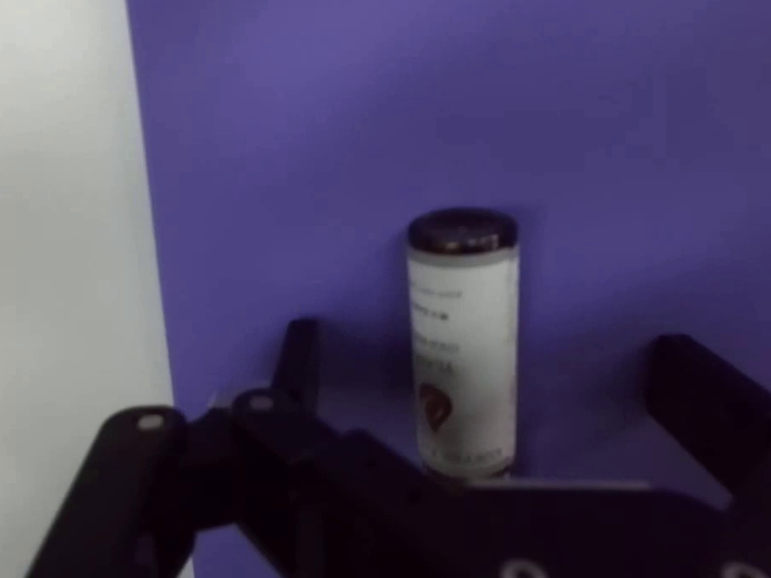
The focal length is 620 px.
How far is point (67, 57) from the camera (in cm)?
13.9
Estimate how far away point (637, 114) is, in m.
0.136
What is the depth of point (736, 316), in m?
0.153
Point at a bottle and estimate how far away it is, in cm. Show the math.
Position in the image: (465, 349)
Edges: (412, 346), (517, 342)
Span in pixels = √((517 − 412)² + (346 − 342)²) = 105 px
True span ≈ 2.3 cm
Depth = focal length × true span / span in pixels = 620 × 2.3 / 105 = 13.6 cm
